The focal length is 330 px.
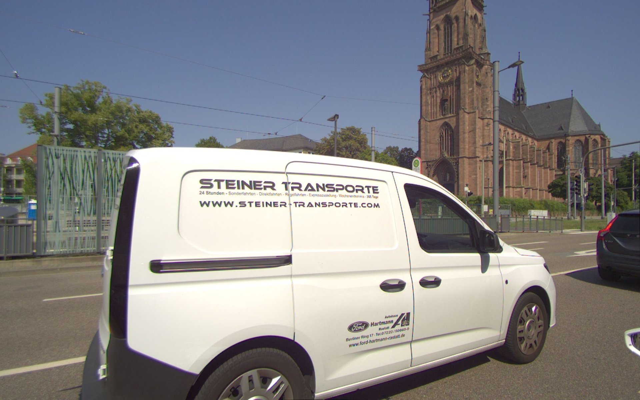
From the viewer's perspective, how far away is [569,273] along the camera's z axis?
23.0 feet

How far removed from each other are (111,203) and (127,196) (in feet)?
0.23

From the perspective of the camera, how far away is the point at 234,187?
6.44ft

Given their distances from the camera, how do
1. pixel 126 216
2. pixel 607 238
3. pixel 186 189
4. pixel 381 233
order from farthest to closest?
pixel 607 238, pixel 381 233, pixel 186 189, pixel 126 216

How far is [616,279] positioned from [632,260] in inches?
23.5

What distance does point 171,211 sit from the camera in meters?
1.73

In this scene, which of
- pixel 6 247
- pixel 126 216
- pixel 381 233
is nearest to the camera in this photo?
pixel 126 216

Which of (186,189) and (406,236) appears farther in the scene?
(406,236)

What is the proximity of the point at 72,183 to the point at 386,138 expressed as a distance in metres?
9.06

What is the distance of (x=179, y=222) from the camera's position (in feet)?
5.46

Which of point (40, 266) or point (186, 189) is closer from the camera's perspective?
point (186, 189)

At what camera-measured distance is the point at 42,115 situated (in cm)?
4932

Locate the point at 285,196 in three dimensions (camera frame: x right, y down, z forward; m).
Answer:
(-0.23, -0.03, 2.04)

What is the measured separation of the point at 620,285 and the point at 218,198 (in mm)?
7578

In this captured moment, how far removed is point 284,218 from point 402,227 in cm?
92

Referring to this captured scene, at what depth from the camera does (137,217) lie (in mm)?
1580

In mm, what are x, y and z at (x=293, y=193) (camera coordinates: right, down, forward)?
(-184, -54, 2089)

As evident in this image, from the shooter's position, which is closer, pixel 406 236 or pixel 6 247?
pixel 406 236

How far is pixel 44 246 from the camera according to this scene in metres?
7.99

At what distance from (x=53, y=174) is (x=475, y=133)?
71530 mm

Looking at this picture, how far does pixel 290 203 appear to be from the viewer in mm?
2005

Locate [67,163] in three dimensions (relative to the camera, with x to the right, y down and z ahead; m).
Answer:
(-6.47, -0.95, 8.32)

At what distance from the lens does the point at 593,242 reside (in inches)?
255
